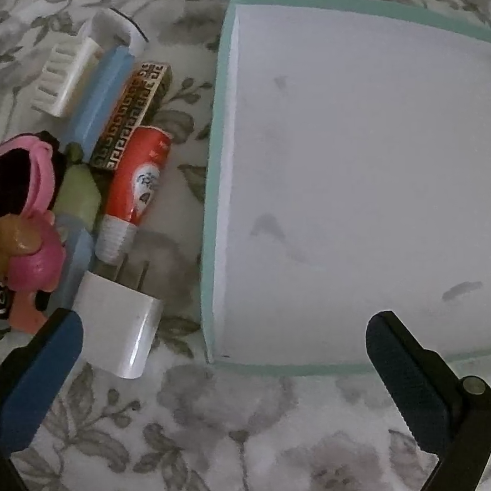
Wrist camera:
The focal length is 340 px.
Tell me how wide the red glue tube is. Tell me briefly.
0.02 metres wide.
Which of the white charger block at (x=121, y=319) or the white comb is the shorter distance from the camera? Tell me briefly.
The white charger block is closer to the camera.
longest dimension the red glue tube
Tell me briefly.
Somewhere around 0.08 metres.
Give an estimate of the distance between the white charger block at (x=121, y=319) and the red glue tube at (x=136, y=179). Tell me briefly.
Around 0.07 metres.
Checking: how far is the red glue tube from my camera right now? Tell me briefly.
Somewhere near 0.17 metres.
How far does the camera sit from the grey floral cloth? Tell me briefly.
Depth: 0.14 metres.
